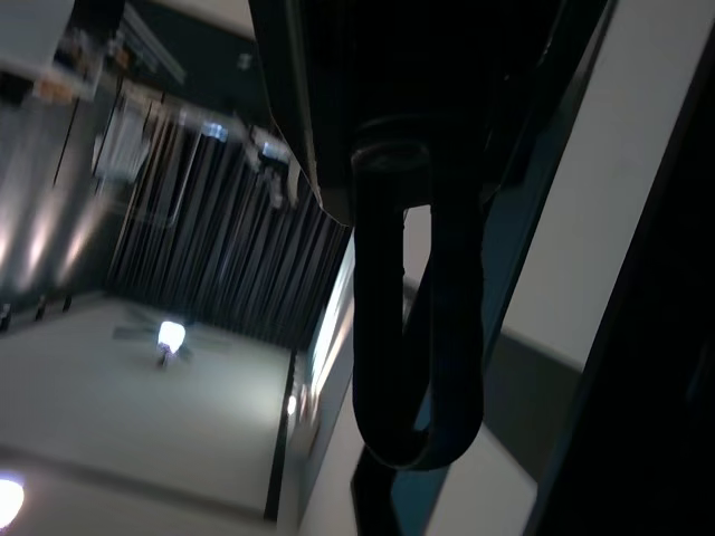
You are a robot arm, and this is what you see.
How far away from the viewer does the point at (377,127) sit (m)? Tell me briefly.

Maybe 0.063m.

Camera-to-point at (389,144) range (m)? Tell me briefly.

Approximately 0.063m.

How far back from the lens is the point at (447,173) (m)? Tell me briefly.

0.063m.

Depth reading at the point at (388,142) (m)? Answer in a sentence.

The point at (388,142) sits about 0.063m away.

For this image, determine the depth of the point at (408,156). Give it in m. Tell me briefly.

Maybe 0.064m.

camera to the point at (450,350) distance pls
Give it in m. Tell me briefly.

Roughly 0.061m.

